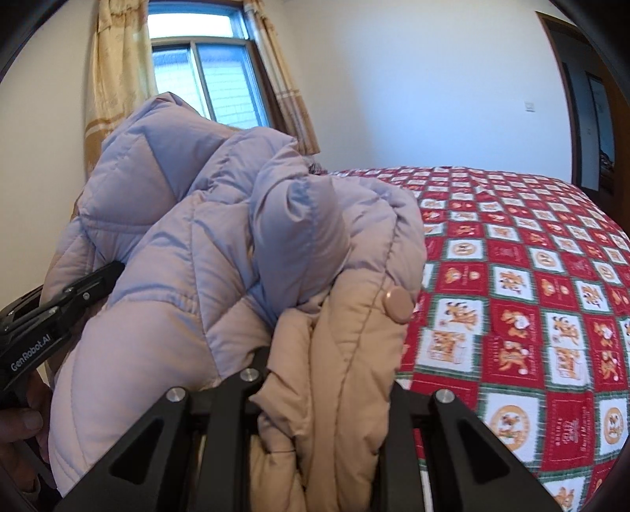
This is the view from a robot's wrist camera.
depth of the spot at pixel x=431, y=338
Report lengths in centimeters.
27.1 cm.
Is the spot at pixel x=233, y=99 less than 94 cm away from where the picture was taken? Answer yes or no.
No.
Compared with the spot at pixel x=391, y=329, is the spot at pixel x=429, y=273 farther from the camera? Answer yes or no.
Yes.
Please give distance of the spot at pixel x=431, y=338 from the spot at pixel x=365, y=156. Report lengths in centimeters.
214.1 cm.
